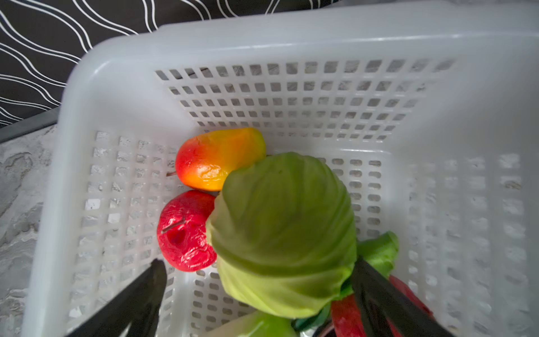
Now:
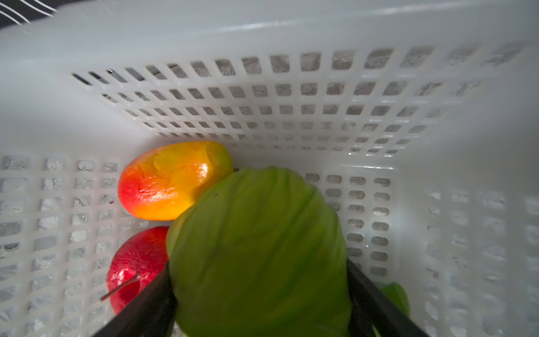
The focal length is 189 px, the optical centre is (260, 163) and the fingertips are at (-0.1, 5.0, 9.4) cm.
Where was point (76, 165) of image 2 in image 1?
[137, 143]
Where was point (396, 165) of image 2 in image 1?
[385, 149]
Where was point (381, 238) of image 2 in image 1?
[375, 206]
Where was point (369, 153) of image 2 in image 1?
[365, 139]
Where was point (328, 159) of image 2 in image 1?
[332, 144]
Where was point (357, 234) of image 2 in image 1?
[356, 205]
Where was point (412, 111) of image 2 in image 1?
[395, 103]
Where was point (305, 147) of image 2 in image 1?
[316, 134]
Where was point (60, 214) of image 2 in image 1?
[126, 180]
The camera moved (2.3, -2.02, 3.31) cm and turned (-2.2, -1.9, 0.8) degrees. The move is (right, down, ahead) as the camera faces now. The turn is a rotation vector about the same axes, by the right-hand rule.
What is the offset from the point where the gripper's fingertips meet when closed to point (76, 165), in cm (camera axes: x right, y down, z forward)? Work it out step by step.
Same point in image 1: (137, 143)
Lens distortion: small
With the camera's turn undone = (137, 143) rotated by (2.2, 1.9, -0.8) degrees = (145, 138)
Disparity in x = 145 − 76 = 69 px
Pixels from centre = 145 − 260 = -115 px
Depth = (focal length × move right − pixels from centre × move ahead) / disparity = (189 × 2.3 − (-115) × 3.31) / 69 = (434.7 − (-380.65)) / 69 = 815.35 / 69 = 11.8 cm
Right of the camera = (x − centre x) × depth / focal length = (76 − 260) × 11.8 / 189 = -11.5 cm
Down from the camera = (y − centre y) × depth / focal length = (165 − 163) × 11.8 / 189 = 0.1 cm
From the fingertips = (right, down, depth) − fingertips = (-11.5, 0.1, 11.8) − (-0.1, 5.0, 9.4) = (-11.4, -4.9, 2.4) cm
Is that point where the fingertips would close? no
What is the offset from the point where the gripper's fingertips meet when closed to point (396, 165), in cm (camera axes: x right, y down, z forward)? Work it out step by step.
Same point in image 1: (385, 149)
Lens distortion: small
With the camera's turn undone = (385, 149) rotated by (2.2, 1.9, -0.8) degrees = (394, 139)
Disparity in y = 139 − 165 = -26 px
Pixels from centre = 139 − 163 = -24 px
Depth = (focal length × move down − pixels from centre × move ahead) / disparity = (189 × (-2.02) − (-24) × 3.31) / (-26) = (-381.78 − (-79.44)) / (-26) = -302.34 / (-26) = 11.6 cm
Right of the camera = (x − centre x) × depth / focal length = (396 − 260) × 11.6 / 189 = 8.3 cm
Down from the camera = (y − centre y) × depth / focal length = (165 − 163) × 11.6 / 189 = 0.1 cm
From the fingertips = (right, down, depth) − fingertips = (8.3, 0.1, 11.6) − (-0.1, 5.0, 9.4) = (8.4, -4.9, 2.2) cm
Is that point where the fingertips would close? no
